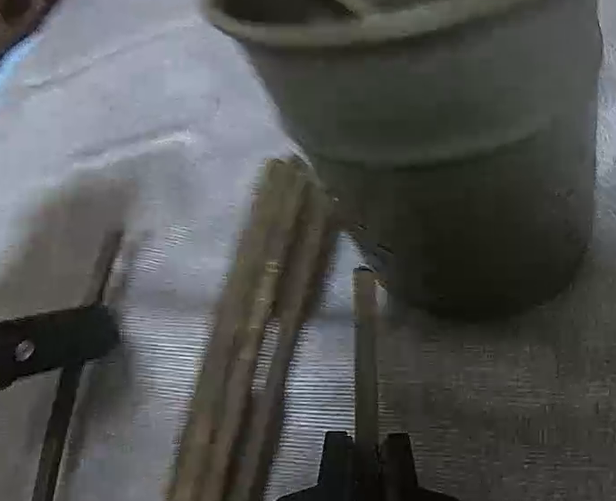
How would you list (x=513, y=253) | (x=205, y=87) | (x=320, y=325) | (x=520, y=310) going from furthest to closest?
(x=205, y=87) → (x=320, y=325) → (x=520, y=310) → (x=513, y=253)

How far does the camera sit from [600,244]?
5.69 inches

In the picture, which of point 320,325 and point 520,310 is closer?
point 520,310

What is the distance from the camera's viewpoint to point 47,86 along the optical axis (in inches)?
14.15

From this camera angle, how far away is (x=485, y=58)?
0.252 ft

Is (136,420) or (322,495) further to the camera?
(136,420)

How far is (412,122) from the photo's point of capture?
0.287 ft

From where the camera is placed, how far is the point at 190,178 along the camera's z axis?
0.230 metres

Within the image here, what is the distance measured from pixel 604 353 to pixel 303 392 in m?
0.086

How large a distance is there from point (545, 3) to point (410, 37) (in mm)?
23

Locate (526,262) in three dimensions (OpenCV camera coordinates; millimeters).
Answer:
(52, 2, 124)

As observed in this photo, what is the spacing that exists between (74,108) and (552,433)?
1.040 feet

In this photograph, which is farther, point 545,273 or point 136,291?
point 136,291

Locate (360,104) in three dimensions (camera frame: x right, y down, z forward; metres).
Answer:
(0.008, -0.024, 0.086)

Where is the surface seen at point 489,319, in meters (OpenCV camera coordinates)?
(0.050, 0.019, 0.144)

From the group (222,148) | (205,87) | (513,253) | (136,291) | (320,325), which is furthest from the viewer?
(205,87)

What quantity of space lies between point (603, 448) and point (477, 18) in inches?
4.15

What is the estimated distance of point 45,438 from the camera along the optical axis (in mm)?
186

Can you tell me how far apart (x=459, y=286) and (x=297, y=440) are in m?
0.063

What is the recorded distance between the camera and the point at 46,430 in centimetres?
18.8

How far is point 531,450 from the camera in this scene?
0.401 ft

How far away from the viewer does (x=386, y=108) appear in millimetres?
85

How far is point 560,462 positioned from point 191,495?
10.3 cm
